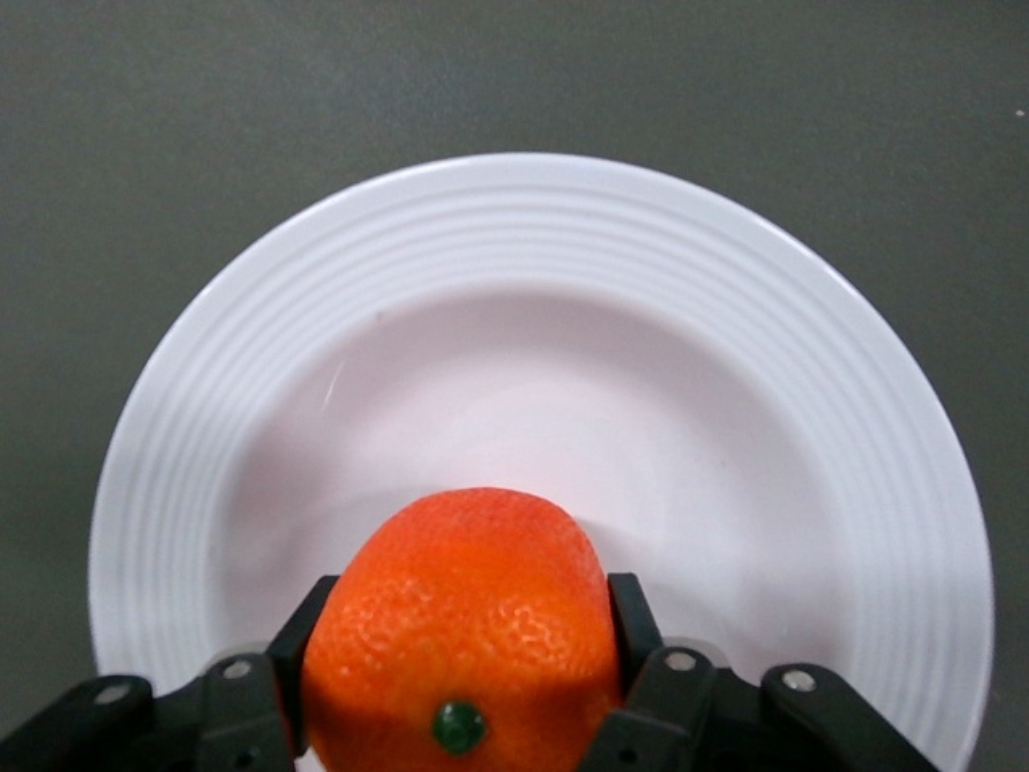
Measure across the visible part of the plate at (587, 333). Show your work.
Real size ≈ 20.4 cm
Edges: (129, 400), (971, 484)
Apparent size = √((971 − 129)² + (484 − 400)²) = 846 px
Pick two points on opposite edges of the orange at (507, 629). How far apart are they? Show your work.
Real size ≈ 5.8 cm
Edges: (314, 629), (613, 629)
Apparent size = 613 − 314 = 299 px
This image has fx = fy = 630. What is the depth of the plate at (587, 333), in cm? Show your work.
Distance = focal length × real size / apparent size = 630 × 20.4 / 846 = 15.2 cm
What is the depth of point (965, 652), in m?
0.147
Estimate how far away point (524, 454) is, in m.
0.175
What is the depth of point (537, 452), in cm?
17.5
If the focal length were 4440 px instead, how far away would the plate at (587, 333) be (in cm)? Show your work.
Distance = focal length × real size / apparent size = 4440 × 20.4 / 846 = 107.1 cm
